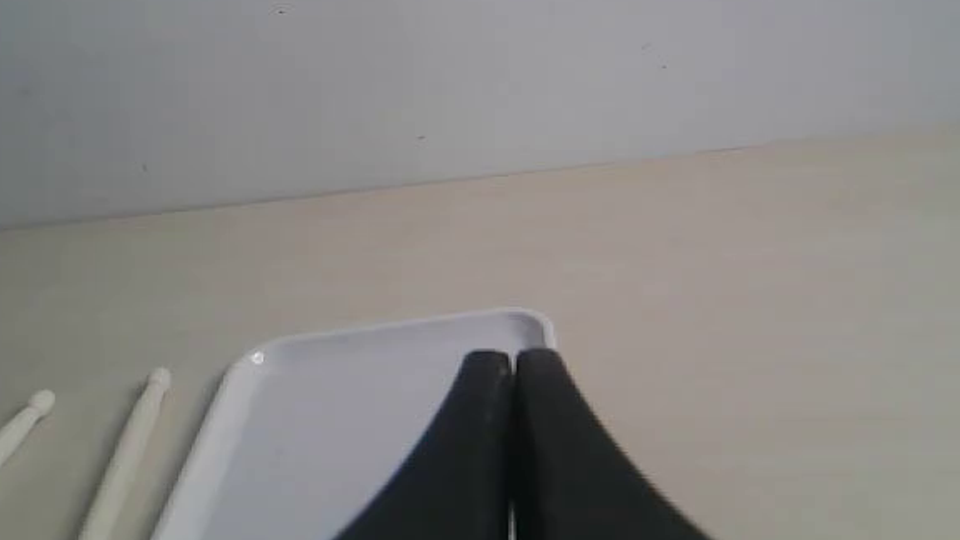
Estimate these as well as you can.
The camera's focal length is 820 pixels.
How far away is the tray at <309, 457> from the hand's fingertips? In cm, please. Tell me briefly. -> Looks like 33.2 cm.
